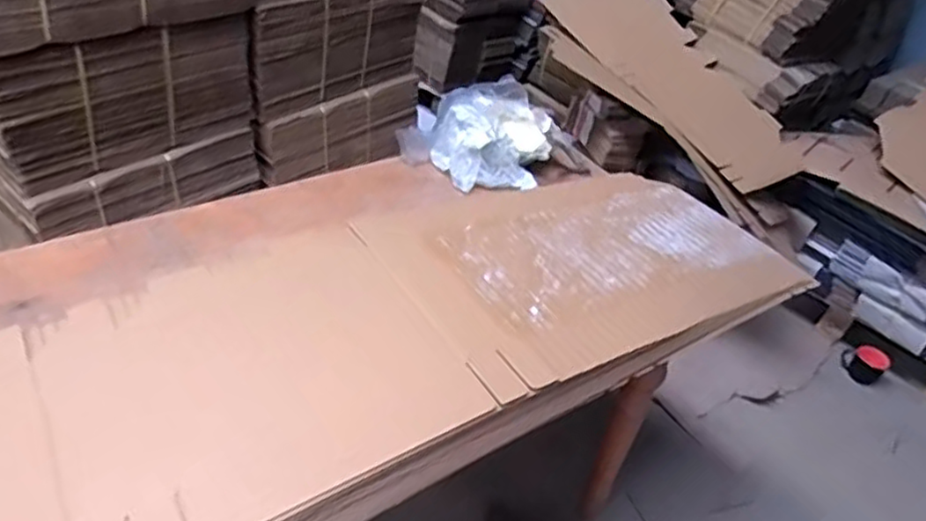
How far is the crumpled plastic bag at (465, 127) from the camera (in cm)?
137.9
